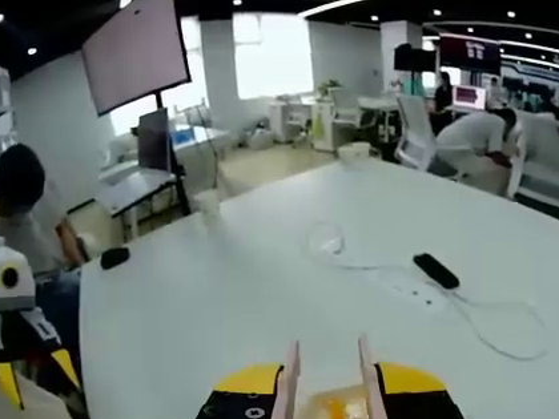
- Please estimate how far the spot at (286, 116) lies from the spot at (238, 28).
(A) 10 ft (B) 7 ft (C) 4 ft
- (B)
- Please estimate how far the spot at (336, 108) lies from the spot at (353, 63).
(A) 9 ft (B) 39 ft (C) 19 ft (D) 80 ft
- (A)
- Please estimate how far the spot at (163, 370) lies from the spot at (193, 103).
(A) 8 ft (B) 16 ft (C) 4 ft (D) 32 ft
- (B)
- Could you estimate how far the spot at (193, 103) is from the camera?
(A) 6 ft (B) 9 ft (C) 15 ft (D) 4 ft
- (C)
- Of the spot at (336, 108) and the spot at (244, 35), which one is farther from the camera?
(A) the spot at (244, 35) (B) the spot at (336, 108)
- (A)
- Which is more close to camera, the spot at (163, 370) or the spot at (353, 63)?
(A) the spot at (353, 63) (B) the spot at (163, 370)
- (B)
